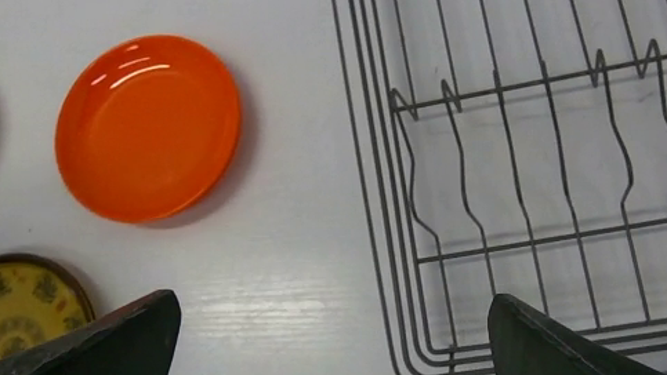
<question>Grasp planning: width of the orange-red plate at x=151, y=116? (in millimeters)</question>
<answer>152</answer>
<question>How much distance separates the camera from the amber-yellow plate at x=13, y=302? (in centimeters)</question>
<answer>41</answer>
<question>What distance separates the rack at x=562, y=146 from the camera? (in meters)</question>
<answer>0.38</answer>
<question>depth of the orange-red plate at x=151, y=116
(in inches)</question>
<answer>17</answer>
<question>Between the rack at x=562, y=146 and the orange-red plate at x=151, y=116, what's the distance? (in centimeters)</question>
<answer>31</answer>
